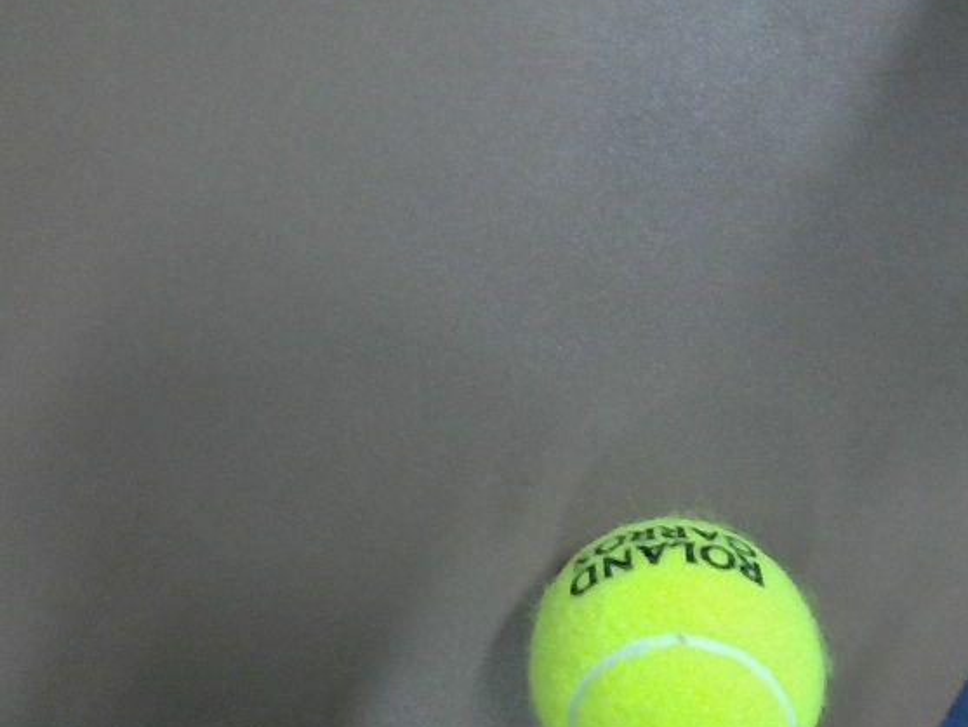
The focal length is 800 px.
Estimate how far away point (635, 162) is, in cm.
22.2
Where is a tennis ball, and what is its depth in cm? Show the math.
Position in the image: (678, 658)
Endpoints: (529, 667), (826, 667)
Apparent span = 826 - 529 = 297 px
Physical span ~ 6.7 cm
Distance = focal length * physical span / apparent span = 800 * 6.7 / 297 = 18.0 cm
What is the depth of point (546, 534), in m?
0.22
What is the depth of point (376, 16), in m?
0.22
